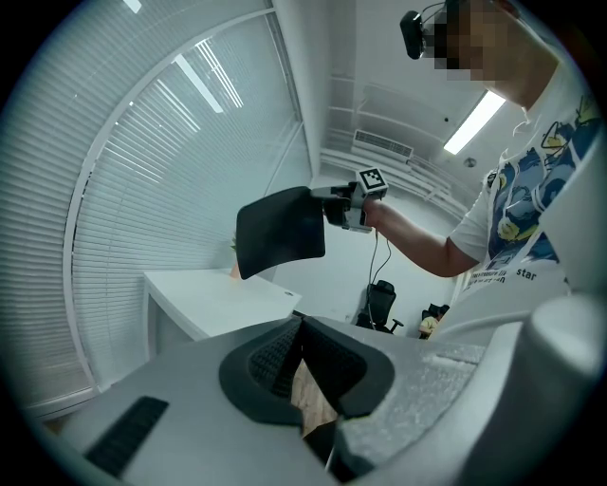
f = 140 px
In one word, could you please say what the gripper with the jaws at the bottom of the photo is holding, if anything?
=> Nothing
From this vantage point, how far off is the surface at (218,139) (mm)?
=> 613 millimeters.
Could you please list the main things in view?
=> Person, gripper, dark panel, white table, office chair, blinds, ceiling light
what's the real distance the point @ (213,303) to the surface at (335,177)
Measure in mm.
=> 2836 millimeters.
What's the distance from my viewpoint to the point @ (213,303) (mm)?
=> 542 millimeters.
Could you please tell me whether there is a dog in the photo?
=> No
